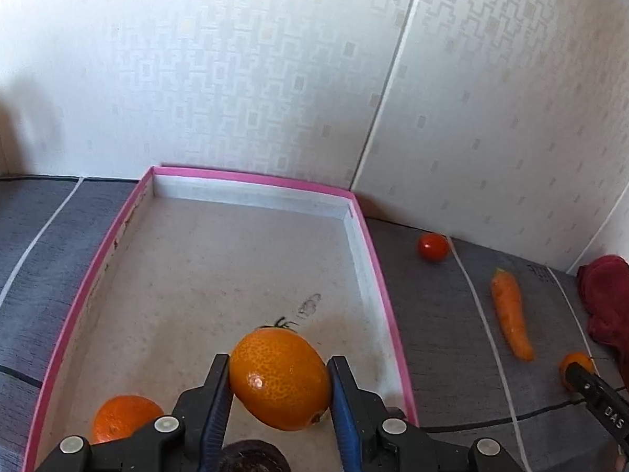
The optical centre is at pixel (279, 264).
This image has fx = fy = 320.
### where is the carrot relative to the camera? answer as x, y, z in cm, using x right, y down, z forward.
[21.2, 0.4, 25.0]

